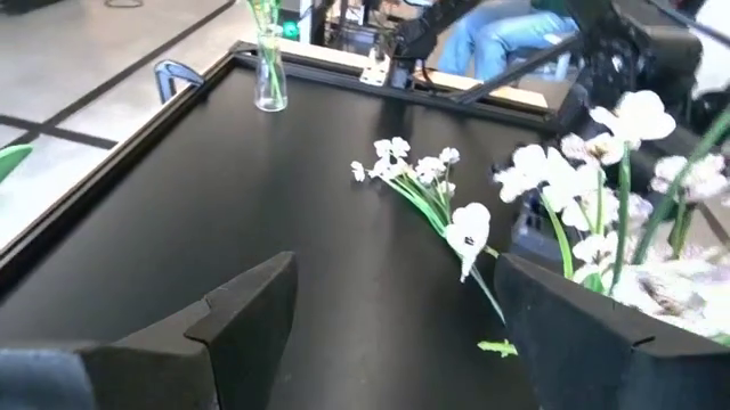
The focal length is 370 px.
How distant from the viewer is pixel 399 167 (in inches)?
24.11

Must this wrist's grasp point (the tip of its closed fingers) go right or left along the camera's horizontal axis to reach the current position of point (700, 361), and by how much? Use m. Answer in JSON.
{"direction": "right", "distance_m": 0.034}

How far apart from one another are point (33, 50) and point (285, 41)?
2497 mm

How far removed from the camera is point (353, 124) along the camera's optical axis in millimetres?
695

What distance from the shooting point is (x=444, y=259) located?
0.495 metres

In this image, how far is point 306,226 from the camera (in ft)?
1.651

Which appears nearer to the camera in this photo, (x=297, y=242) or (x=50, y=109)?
(x=297, y=242)

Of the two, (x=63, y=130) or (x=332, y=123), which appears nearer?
(x=332, y=123)

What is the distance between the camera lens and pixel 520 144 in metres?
0.733

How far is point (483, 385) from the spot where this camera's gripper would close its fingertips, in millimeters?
338

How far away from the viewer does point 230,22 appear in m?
3.145

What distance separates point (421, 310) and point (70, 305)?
1.239 feet

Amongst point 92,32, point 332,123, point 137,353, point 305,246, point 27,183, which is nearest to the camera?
point 137,353

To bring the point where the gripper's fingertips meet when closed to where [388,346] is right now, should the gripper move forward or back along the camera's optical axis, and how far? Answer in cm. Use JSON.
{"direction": "forward", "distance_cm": 28.9}

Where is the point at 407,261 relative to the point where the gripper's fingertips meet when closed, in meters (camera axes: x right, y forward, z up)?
(0.043, 0.374, -0.050)

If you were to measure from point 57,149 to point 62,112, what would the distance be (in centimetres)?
35.7

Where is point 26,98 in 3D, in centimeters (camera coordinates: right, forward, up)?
(-187.2, 201.3, 60.4)

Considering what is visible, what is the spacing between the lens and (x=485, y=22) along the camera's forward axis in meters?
1.875

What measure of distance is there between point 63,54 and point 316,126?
270.1 centimetres

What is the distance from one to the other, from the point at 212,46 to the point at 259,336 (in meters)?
3.200

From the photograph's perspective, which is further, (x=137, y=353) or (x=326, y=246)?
(x=326, y=246)

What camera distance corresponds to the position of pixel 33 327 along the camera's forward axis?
1.184 feet

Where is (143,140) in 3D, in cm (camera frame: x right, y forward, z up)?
(-34.6, 56.6, 10.4)

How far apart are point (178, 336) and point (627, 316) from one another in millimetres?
80

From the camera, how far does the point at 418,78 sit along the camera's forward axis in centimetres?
80.5

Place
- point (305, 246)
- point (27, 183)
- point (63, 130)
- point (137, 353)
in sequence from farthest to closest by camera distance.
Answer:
point (63, 130) > point (27, 183) > point (305, 246) > point (137, 353)

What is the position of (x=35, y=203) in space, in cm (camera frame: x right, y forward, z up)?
(-137.9, 152.1, 2.0)
